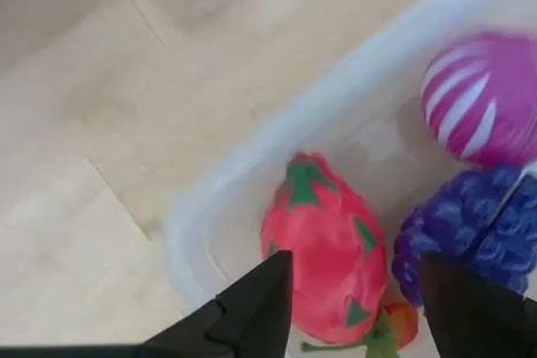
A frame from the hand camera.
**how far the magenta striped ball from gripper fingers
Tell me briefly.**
Roughly 70 mm.

